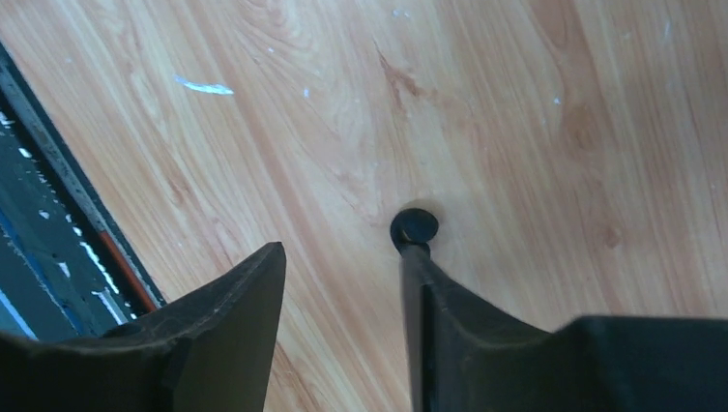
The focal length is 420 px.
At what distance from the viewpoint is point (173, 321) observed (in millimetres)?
78

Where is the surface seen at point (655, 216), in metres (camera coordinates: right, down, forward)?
(0.118, 0.004, 0.169)

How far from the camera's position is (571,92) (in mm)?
161

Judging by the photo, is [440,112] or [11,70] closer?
[440,112]

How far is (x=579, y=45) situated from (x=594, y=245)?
8.3 centimetres

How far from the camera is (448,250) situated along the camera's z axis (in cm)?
20.2

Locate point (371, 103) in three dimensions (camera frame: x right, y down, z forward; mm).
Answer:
(3, -46, 185)

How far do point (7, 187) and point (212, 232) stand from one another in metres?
0.164

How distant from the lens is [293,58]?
0.187 m

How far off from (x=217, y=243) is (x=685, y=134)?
0.754 ft

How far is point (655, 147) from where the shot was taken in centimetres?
16.0

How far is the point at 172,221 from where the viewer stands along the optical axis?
0.811ft

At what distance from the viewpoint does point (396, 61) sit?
0.175 meters

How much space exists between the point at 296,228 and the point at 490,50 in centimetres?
12.8

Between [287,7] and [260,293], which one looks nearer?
[260,293]

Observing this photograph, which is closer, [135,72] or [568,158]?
[568,158]

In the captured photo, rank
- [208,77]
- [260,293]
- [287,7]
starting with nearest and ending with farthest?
[260,293]
[287,7]
[208,77]

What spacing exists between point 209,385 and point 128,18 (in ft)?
0.664

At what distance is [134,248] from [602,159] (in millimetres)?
267

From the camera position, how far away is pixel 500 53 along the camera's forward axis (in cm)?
16.3

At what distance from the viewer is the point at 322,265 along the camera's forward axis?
22.7cm

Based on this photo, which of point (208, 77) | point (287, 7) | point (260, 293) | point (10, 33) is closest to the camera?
point (260, 293)

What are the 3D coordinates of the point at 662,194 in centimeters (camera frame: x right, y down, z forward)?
(11.8, -0.4, 16.6)
